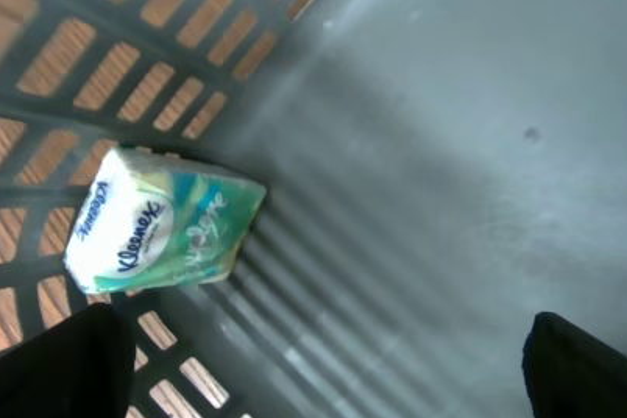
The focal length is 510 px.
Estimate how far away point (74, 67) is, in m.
0.155
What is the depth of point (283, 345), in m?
0.247
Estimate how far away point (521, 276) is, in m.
0.227
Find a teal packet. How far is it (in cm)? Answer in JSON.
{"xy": [169, 209], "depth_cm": 19.7}
